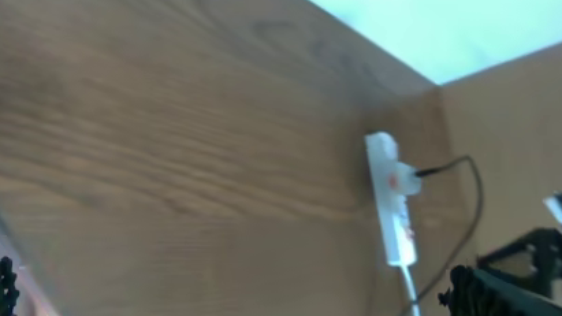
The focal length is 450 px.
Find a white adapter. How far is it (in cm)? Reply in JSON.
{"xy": [394, 179], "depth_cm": 67.9}
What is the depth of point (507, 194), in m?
0.960
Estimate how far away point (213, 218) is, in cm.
43.6
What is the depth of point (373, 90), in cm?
81.0
